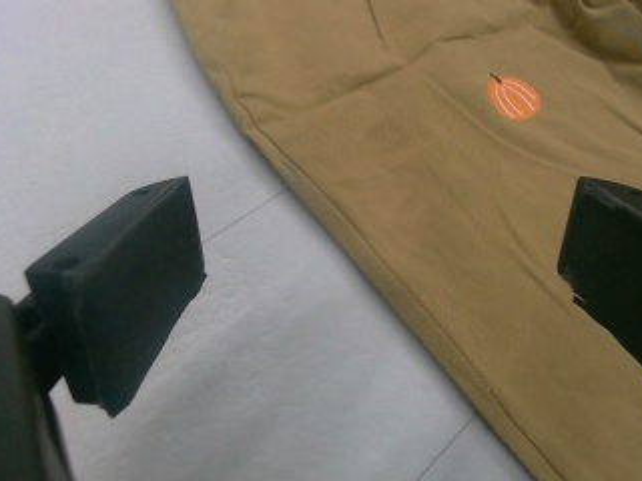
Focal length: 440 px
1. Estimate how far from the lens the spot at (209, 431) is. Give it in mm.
The camera is separated from the spot at (209, 431) by 115 millimeters.
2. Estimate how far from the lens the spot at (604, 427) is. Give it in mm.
The camera is separated from the spot at (604, 427) by 118 millimeters.
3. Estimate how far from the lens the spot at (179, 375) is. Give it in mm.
The camera is separated from the spot at (179, 375) by 122 millimeters.
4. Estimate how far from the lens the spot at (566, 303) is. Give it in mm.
The camera is separated from the spot at (566, 303) by 136 millimeters.
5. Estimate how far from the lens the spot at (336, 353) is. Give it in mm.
The camera is separated from the spot at (336, 353) by 127 millimeters.
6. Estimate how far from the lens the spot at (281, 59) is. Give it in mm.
The camera is separated from the spot at (281, 59) by 181 millimeters.
